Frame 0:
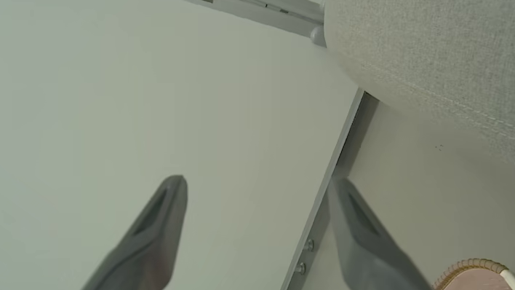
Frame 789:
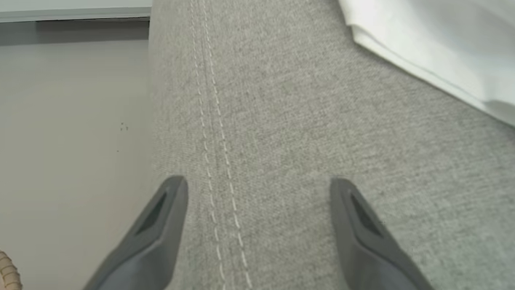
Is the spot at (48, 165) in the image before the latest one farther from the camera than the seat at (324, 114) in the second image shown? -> Yes
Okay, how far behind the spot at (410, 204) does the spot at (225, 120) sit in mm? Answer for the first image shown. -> 117
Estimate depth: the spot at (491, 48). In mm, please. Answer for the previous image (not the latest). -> 214
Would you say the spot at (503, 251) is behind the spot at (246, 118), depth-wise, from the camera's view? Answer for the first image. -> No
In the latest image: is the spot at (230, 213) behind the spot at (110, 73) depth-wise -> No
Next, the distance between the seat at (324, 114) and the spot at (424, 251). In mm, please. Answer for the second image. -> 55
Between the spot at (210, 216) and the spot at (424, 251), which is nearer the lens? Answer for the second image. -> spot at (424, 251)
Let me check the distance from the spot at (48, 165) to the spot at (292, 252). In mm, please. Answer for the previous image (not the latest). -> 690
